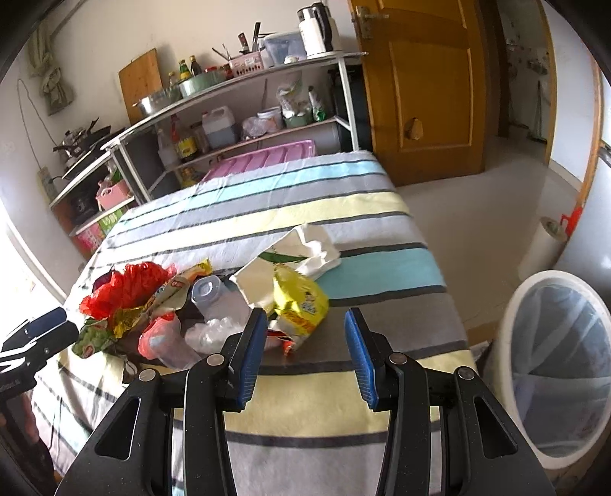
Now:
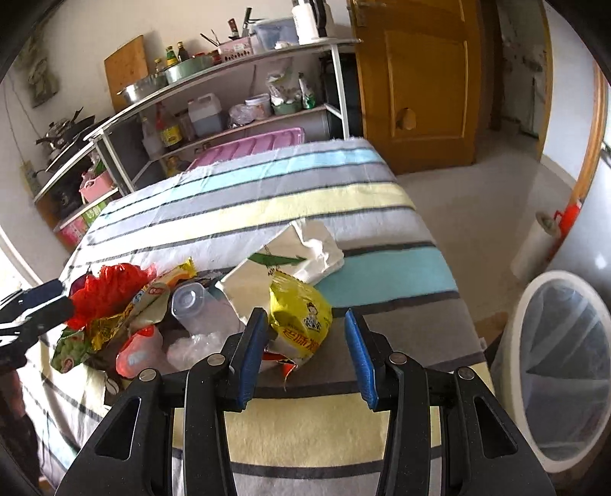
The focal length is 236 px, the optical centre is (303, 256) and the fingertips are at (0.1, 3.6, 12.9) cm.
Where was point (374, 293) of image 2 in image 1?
[366, 287]
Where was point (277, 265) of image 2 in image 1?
[282, 262]
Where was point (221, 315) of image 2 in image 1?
[233, 303]
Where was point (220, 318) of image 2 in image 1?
[232, 305]
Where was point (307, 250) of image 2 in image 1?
[308, 249]
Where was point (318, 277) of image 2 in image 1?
[317, 272]
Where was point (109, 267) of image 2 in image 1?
[133, 265]
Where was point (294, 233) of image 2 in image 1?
[297, 236]
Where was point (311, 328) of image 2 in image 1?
[307, 311]
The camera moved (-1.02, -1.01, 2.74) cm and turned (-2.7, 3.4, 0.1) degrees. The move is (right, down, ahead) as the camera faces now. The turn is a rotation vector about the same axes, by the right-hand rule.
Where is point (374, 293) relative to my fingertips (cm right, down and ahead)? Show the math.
Match in image 1: (366, 287)
Lens distortion: small
Without the rotation = (366, 287) rotated by (2.7, -3.4, -0.1) degrees = (351, 275)
Shift in x = 351 - 374 = -23 px
Pixels from centre = 351 - 303 = 48 px
Depth = (focal length * move right - pixels from centre * move ahead) / shift = (236 * (-1.02) - 48 * 2.74) / (-23) = (-240.72 - 131.52) / (-23) = -372.24 / (-23) = 16.2 cm
Right of the camera ~ 5.1 cm
Down from the camera ~ 2.6 cm
From the fingertips = (right, down, depth) - fingertips = (5.1, 2.6, 16.2) - (0.1, 3.6, 12.9) = (5.0, -1.0, 3.3) cm
Between the fingers? no
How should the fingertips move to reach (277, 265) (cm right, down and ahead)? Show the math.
Match in image 1: (282, 262)
Lens distortion: small
Without the rotation = (282, 262) rotated by (2.7, -3.4, -0.1) degrees = (268, 251)
Shift in y = 251 - 265 = -14 px
Pixels from centre = 251 - 256 = -5 px
Depth = (focal length * move down - pixels from centre * move ahead) / shift = (236 * (-1.01) - (-5) * 2.74) / (-14) = (-238.36 - (-13.7)) / (-14) = -224.66 / (-14) = 16.0 cm
Right of the camera = (x - centre x) * depth / focal length = (277 - 303) * 16.0 / 236 = -1.8 cm
Down from the camera = (y - centre y) * depth / focal length = (265 - 256) * 16.0 / 236 = 0.6 cm
From the fingertips = (right, down, depth) - fingertips = (-1.8, 0.6, 16.0) - (0.1, 3.6, 12.9) = (-1.9, -3.0, 3.1) cm
Between the fingers? no
